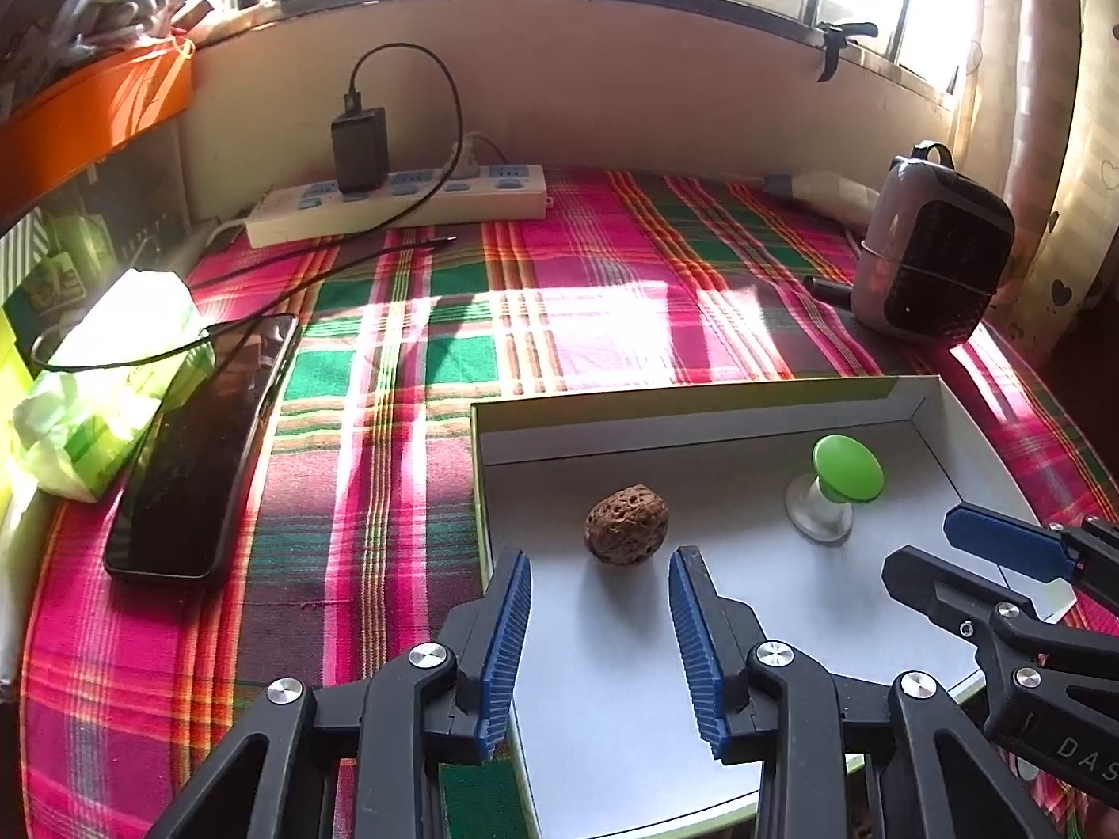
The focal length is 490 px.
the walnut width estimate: 2.9 centimetres.
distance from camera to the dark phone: 17.4 centimetres.
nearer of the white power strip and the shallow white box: The shallow white box.
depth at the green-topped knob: 17.3 centimetres.
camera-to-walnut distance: 15.2 centimetres.
